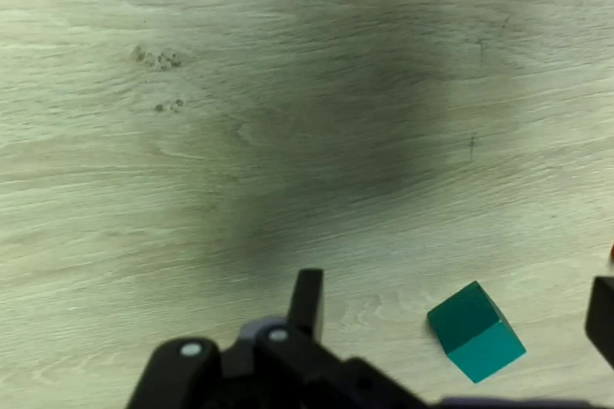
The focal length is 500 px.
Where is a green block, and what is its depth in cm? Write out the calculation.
Position in the image: (480, 342)
Endpoints: (450, 297), (498, 370)
Size in pixels = √((498 - 450)² + (370 - 297)²) = 87 px
Real size ≈ 6.9 cm
Distance = focal length · real size / size in pixels = 500 · 6.9 / 87 = 39.7 cm
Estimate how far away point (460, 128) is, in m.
0.33
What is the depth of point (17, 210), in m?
0.31
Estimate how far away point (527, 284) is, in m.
0.43
